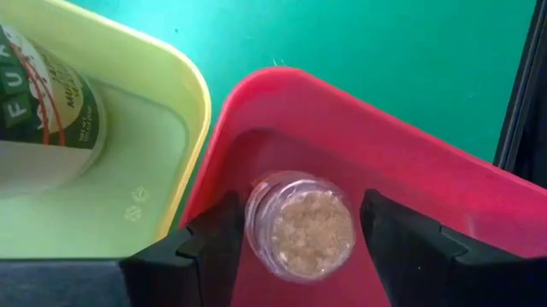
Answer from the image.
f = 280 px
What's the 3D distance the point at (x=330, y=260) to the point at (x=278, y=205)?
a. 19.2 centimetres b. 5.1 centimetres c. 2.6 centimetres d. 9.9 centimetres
c. 2.6 centimetres

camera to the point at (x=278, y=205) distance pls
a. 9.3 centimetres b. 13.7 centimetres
a. 9.3 centimetres

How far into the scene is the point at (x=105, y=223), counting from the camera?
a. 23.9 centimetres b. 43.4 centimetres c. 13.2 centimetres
c. 13.2 centimetres

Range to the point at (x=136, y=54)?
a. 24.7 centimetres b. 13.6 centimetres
b. 13.6 centimetres

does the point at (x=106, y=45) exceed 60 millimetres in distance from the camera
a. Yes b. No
a. Yes

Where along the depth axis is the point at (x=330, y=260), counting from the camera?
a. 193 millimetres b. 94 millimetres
b. 94 millimetres

